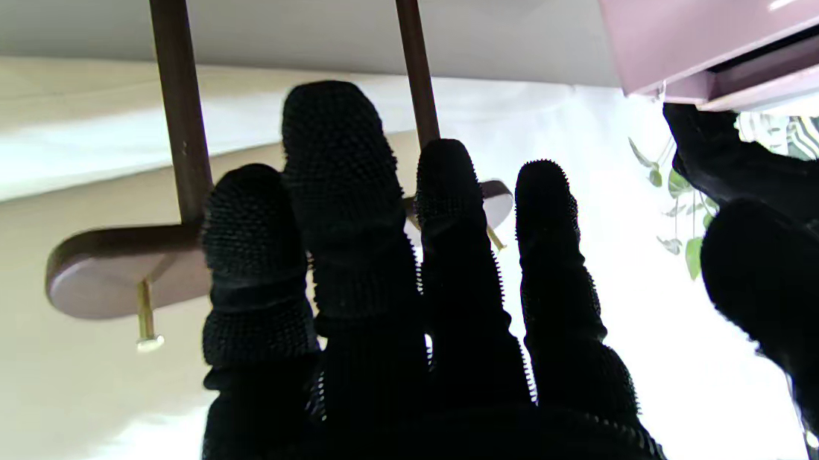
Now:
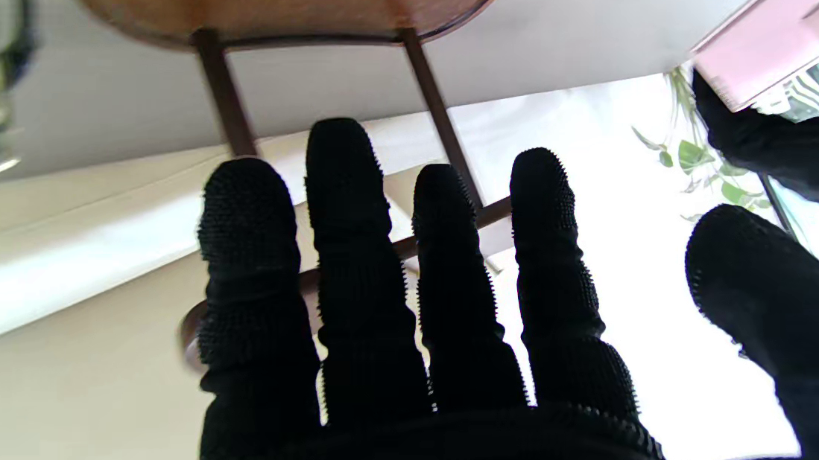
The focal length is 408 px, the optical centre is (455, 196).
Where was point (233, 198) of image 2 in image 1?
on the gripper
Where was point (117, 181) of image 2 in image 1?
[56, 80]
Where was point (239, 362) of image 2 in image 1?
on the gripper
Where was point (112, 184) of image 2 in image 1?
[50, 83]
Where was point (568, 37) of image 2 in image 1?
[581, 29]
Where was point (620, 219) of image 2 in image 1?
[595, 229]
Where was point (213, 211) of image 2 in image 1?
on the gripper
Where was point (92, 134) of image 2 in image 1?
[26, 20]
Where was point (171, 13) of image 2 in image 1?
out of view
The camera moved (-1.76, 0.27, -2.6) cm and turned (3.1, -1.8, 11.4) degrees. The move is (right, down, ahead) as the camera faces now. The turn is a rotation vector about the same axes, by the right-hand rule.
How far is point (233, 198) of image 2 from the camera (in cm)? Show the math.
Match in image 1: it moves with the camera, so can't triangulate
Depth by eye ~ 8.0 cm
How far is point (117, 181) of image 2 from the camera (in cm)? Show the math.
Match in image 1: (56, 80)
Lens distortion: too large to triangulate
Depth by eye ~ 34.9 cm
